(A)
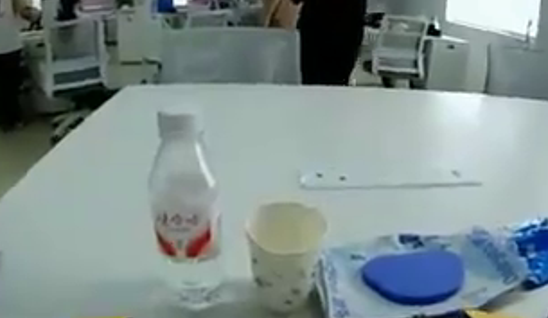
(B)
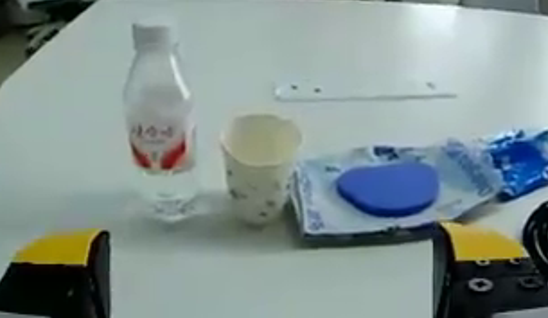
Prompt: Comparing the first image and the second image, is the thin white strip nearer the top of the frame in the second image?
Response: yes

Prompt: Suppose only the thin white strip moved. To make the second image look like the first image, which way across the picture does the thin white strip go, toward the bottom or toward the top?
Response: toward the bottom

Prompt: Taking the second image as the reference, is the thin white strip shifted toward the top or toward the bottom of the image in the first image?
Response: toward the bottom

